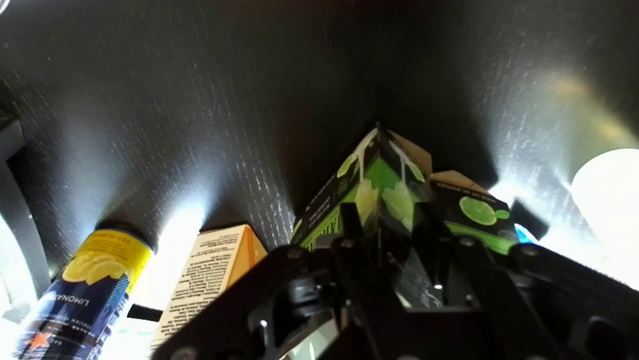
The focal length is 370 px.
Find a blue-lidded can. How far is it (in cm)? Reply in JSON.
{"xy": [67, 324], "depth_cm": 24.1}
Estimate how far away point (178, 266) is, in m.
0.343
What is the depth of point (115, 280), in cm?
27.3
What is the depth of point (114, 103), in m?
0.234
